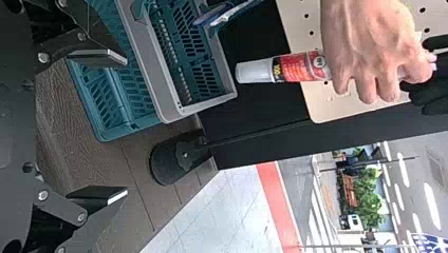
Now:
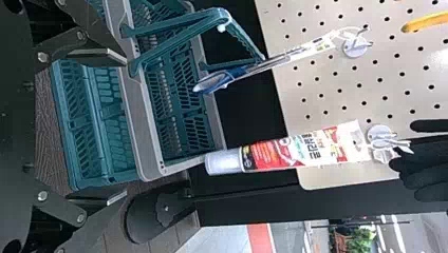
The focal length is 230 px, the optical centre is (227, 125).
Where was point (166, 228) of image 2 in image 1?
[187, 171]
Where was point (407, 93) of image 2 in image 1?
[422, 10]
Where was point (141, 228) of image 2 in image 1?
[165, 172]
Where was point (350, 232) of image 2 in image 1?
[357, 172]
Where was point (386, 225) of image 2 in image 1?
[391, 162]
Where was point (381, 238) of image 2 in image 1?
[387, 175]
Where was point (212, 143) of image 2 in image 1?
[222, 88]
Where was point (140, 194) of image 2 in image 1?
[159, 143]
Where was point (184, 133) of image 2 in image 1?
[193, 82]
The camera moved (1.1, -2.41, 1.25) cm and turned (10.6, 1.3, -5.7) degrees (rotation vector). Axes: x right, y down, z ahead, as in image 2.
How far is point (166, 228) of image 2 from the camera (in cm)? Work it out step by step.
In image 1: (187, 171)
Lens distortion: small
Without the rotation = (187, 171) rotated by (-10.6, -1.3, 5.7) degrees = (172, 213)
Disparity in y = 213 - 228 = -15 px
Pixels from centre = 213 - 125 = 88 px
Depth = (focal length · move down - pixels from centre · move ahead) / disparity = (230 · (-2.41) - 88 · 1.25) / (-15) = (-554.3 - 110) / (-15) = -664.3 / (-15) = 44.3 cm
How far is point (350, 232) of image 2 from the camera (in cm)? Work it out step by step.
In image 1: (357, 172)
Lens distortion: small
Without the rotation = (357, 172) rotated by (-10.6, -1.3, 5.7) degrees = (350, 231)
Disparity in y = 231 - 232 = -1 px, too small to triangulate
Estimated depth ≈ 601.7 cm
